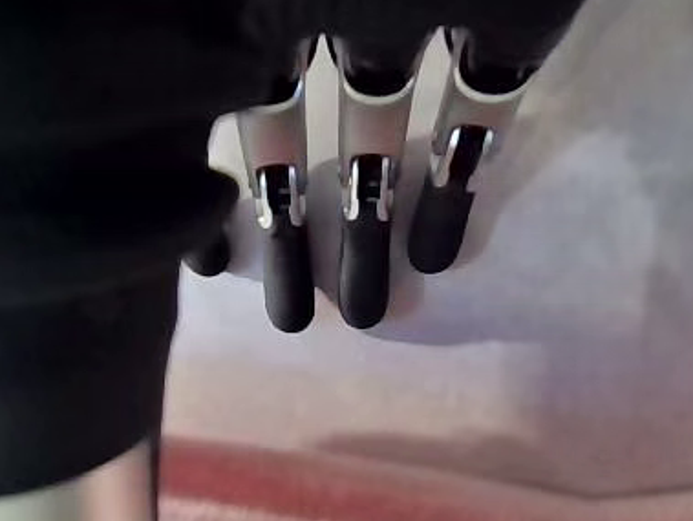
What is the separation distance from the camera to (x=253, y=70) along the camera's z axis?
0.058 metres

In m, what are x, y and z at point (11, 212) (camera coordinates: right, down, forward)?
(-0.027, -0.004, 0.043)

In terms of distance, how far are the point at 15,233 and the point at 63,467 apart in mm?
24

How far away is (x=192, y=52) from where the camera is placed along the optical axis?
0.051 metres

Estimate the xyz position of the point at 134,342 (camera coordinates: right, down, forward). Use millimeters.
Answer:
(-22, 8, 54)

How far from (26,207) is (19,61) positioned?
0.011 metres

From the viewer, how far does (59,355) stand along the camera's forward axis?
0.048 m

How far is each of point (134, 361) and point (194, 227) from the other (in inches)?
0.60

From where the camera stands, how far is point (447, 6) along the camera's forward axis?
7.0cm

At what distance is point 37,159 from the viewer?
0.043 metres

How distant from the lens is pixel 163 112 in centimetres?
5.1

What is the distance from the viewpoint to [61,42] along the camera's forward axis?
40mm

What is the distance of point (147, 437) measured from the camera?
2.37 inches

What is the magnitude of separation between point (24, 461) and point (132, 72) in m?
0.037

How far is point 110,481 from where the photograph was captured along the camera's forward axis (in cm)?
5.6

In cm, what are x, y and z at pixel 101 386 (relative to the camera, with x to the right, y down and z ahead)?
(-2.4, 1.2, 5.2)
